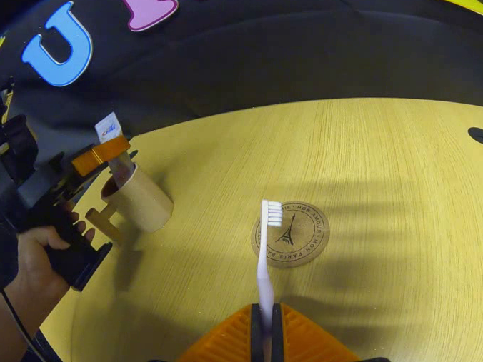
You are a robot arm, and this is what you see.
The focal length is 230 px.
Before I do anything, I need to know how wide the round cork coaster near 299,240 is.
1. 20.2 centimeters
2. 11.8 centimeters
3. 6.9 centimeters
3
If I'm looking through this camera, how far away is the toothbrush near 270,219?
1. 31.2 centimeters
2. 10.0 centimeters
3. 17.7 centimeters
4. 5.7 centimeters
3
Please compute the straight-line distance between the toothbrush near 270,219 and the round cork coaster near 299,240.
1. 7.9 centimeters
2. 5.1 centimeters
1
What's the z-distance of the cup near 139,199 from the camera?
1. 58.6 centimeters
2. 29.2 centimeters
2
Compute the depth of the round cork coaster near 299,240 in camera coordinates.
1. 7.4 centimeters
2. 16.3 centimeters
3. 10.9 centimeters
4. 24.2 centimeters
4
